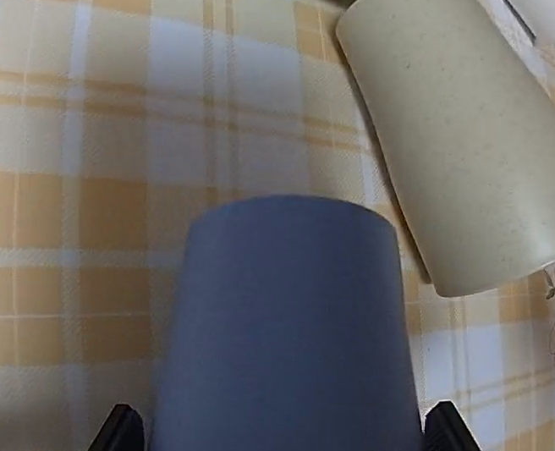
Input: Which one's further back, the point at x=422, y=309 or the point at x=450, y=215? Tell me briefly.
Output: The point at x=422, y=309 is further.
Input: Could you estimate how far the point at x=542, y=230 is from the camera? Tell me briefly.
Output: Somewhere near 14.3 centimetres.
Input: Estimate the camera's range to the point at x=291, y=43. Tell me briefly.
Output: 18.4 centimetres from the camera.
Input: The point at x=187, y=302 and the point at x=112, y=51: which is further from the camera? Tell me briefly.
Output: The point at x=112, y=51 is the more distant one.
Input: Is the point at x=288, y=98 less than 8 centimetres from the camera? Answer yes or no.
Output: No
